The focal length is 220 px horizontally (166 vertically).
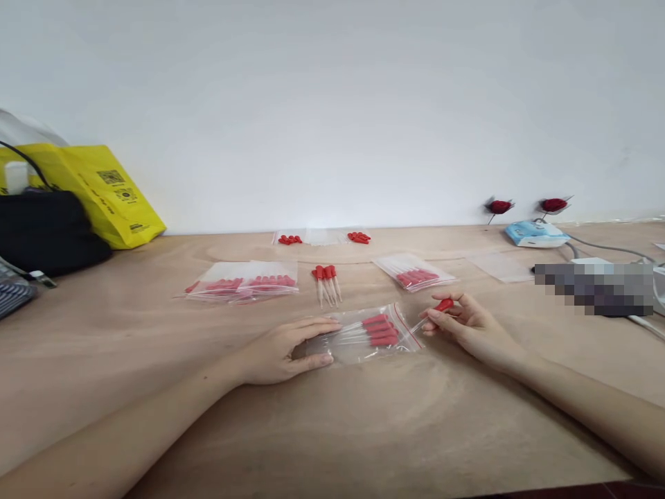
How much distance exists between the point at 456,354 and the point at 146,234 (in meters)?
0.798

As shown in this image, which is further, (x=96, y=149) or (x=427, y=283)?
(x=96, y=149)

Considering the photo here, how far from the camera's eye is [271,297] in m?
0.381

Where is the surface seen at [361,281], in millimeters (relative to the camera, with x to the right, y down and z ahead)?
(55, 82, 415)

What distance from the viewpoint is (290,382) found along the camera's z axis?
24.6 centimetres

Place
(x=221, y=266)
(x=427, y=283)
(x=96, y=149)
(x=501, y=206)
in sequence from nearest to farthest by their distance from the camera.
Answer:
(x=427, y=283)
(x=221, y=266)
(x=96, y=149)
(x=501, y=206)

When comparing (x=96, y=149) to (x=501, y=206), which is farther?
(x=501, y=206)

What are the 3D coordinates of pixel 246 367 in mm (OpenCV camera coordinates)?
(-89, 162, 231)

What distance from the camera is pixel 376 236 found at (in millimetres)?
601

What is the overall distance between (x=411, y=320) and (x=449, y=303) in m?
0.063

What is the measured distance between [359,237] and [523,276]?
1.197ft

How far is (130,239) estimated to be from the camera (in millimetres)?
565

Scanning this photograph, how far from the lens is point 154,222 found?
645 mm

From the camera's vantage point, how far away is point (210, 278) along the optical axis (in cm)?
41.7

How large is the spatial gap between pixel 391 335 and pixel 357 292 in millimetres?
117

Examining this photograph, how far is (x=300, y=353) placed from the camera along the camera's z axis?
0.915 ft

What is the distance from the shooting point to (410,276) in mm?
396

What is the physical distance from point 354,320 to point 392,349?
75 mm

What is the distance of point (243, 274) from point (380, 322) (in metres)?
0.273

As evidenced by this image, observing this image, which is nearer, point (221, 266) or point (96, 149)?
point (221, 266)

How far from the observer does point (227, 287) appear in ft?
1.254

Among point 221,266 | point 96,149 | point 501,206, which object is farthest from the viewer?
point 501,206

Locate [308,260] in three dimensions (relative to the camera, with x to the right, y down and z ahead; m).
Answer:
(-0.055, 0.032, 0.501)
